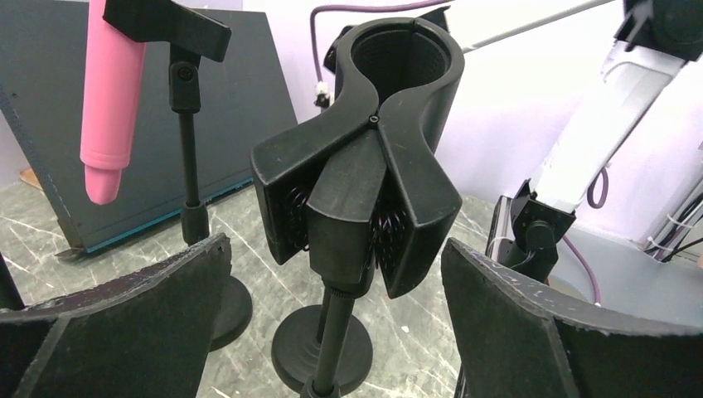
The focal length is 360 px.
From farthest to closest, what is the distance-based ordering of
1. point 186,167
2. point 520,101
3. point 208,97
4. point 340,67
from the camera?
point 520,101 → point 208,97 → point 186,167 → point 340,67

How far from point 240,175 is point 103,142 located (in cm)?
37.3

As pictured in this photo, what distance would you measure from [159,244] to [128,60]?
0.32 metres

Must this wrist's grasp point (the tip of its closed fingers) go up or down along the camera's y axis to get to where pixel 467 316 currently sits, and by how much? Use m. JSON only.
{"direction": "down", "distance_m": 0.021}

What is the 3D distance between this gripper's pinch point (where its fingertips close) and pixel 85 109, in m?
0.22

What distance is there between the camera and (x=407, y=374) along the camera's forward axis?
1.272 ft

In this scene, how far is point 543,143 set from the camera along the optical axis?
715 millimetres

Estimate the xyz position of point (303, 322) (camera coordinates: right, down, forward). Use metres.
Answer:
(-0.053, 0.137, 0.404)

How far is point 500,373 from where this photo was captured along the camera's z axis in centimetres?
9.3

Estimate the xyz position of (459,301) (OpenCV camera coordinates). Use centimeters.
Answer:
(3.9, 3.5, 12.7)

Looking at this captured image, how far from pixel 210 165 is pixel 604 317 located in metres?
0.59

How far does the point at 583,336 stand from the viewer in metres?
0.06

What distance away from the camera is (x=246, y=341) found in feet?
1.28

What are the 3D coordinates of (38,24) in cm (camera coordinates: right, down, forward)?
(-35.8, -20.3, 40.7)

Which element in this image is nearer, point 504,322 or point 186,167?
point 504,322

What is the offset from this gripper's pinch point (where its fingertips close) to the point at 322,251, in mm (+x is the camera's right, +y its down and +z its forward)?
(-1, -4, -54)

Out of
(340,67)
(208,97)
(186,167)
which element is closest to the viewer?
(340,67)

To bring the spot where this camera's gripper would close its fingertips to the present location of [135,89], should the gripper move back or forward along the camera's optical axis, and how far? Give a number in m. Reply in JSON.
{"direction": "forward", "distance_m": 0.104}

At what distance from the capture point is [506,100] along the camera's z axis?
0.71 meters

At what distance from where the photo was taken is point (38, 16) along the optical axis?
40.7 cm

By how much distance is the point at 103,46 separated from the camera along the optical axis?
229 millimetres

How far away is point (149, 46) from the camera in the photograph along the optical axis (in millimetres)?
506

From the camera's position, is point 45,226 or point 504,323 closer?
point 504,323

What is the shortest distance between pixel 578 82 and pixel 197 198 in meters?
0.68

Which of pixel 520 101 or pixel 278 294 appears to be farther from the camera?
pixel 520 101

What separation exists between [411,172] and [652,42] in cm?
42.4

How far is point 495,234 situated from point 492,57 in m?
0.34
